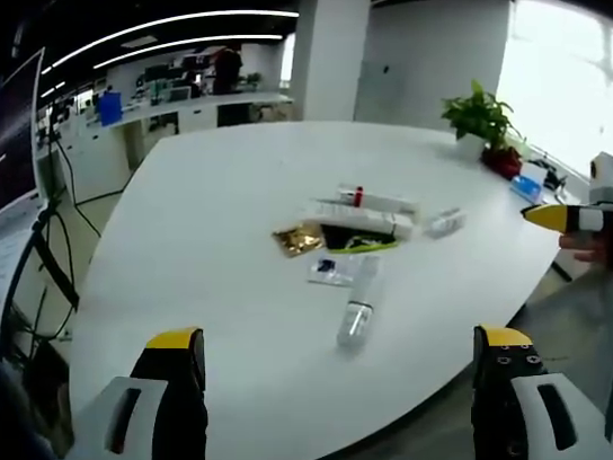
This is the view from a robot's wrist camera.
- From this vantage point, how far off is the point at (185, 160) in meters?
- 0.64 m
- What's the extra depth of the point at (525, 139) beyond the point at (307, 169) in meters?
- 0.43 m
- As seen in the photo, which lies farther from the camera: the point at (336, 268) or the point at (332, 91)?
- the point at (332, 91)
